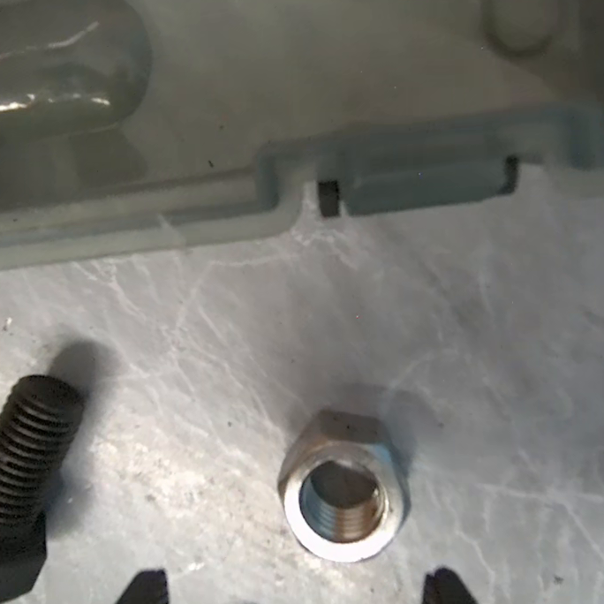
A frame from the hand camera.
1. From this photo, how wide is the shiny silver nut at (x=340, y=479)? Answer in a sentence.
To grasp the shiny silver nut at (x=340, y=479), the gripper must open about 2.4 cm.
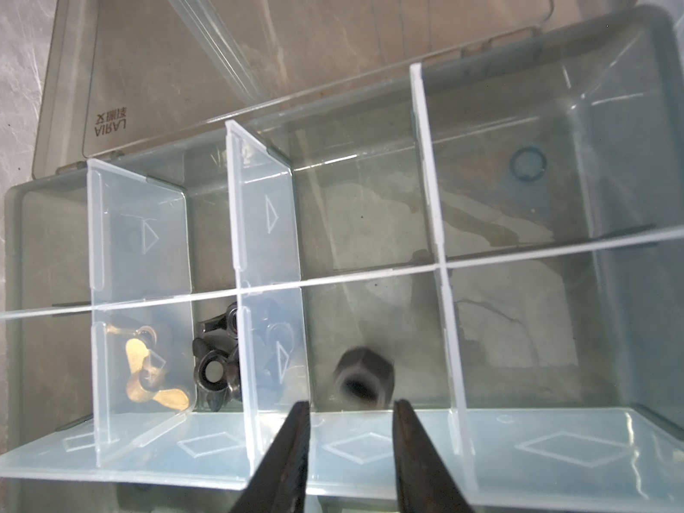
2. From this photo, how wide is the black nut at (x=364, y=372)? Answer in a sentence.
To grasp the black nut at (x=364, y=372), the gripper must open about 3.0 cm.
